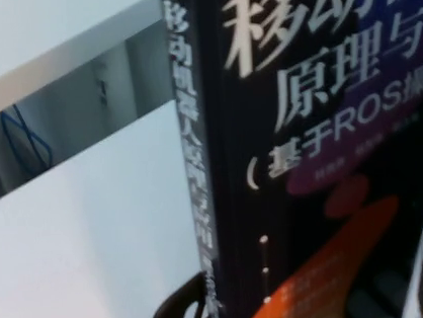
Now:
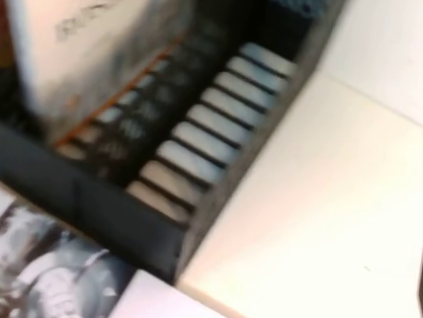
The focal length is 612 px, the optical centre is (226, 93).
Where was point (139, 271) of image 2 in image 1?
out of view
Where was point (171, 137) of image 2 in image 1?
out of view
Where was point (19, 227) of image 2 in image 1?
out of view
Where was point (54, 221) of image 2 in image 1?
out of view
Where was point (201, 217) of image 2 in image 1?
out of view
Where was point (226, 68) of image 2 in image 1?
out of view
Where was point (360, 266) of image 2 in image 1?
out of view
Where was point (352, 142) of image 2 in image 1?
out of view
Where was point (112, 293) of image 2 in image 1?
out of view
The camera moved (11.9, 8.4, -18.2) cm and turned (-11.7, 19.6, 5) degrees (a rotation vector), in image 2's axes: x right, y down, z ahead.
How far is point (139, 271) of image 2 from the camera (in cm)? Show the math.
In image 1: out of view, so can't triangulate
Depth by eye ≈ 44.2 cm
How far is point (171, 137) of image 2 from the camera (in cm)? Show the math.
In image 1: out of view, so can't triangulate
Depth by eye ≈ 52.8 cm
